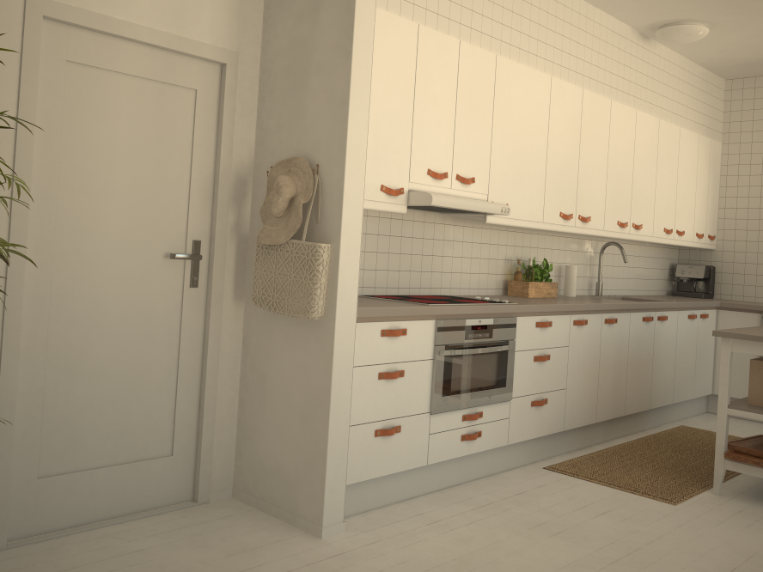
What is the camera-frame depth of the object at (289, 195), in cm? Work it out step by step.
Opposite edges: (296, 156), (277, 244)
Actual size across the view ≈ 38.7 cm
Size in the image = √((296 − 277)² + (244 − 156)²) = 90 px
Focal length ≈ 760 px
Depth = focal length × actual size ÷ size in the image = 760 × 38.7 ÷ 90 = 326.8 cm
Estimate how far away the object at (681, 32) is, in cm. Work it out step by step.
Opposite edges: (654, 34), (709, 31)
Actual size across the view ≈ 39.1 cm
Size in the image = √((709 − 654)² + (34 − 31)²) = 55 px
Depth = focal length × actual size ÷ size in the image = 760 × 39.1 ÷ 55 = 540.3 cm
